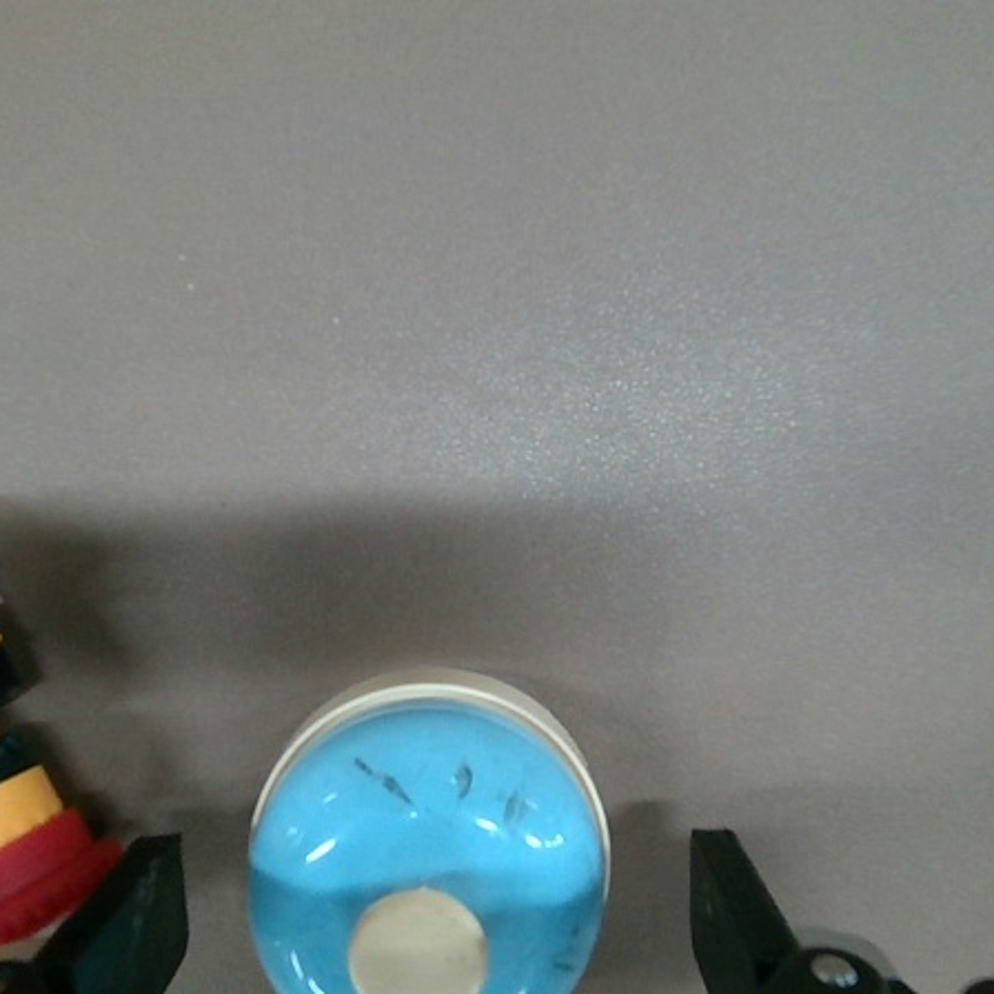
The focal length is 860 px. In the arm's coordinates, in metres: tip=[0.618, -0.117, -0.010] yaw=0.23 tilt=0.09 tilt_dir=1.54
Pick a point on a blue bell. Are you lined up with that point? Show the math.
Blue bell: pixel (431, 866)
Where the gripper would land: (436, 848)
Gap right in the image ≈ 0.001 m
Gap up in the image ≈ 0.013 m, ignoring height (the point only appears below the landing spot because of the viewpoint)
Image right, in the arm's axes = (cos(yaw), sin(yaw)) = (cos(0.23), sin(0.23)) = (0.974, 0.228)
Image up, in the arm's axes = (-sin(yaw), cos(yaw)) = (-0.228, 0.974)
Move = gap right * image right + gap up * image up = 0.001 * (0.974, 0.228) + 0.013 * (-0.228, 0.974) = (-0.002, 0.013) m
Goal = tip + move = (0.618, -0.117) + (-0.002, 0.013) = (0.616, -0.104) m
Length of the move = sqrt((-0.002)^2 + 0.013^2) = 0.013 m
Lined up (within 0.02 m)? 0.013 < 0.02, so yes
